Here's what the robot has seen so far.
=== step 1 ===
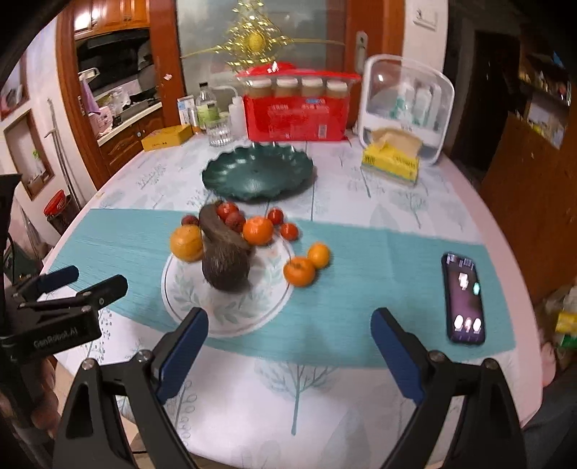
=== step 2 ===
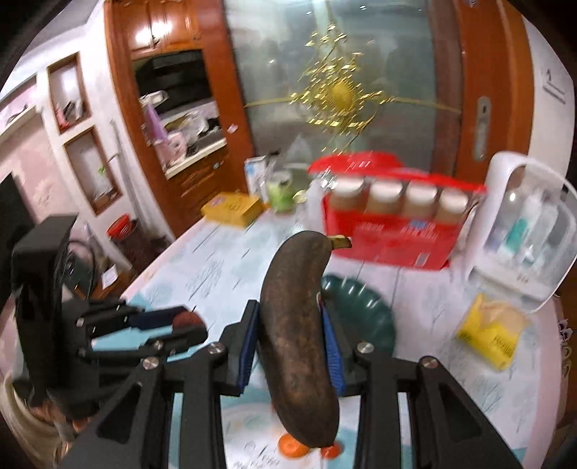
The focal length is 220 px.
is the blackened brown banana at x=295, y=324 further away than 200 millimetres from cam no
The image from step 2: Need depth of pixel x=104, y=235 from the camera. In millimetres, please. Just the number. 1184
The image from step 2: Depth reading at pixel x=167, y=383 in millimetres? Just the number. 61
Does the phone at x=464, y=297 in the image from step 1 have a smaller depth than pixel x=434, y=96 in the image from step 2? yes
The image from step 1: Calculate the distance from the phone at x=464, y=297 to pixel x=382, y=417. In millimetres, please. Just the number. 211
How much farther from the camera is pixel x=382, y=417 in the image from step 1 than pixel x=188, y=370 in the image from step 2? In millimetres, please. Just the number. 111
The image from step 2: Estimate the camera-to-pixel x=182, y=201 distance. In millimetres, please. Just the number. 1352
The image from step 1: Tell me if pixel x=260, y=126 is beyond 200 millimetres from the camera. yes
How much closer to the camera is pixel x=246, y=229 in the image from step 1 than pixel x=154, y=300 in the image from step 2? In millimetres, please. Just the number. 155
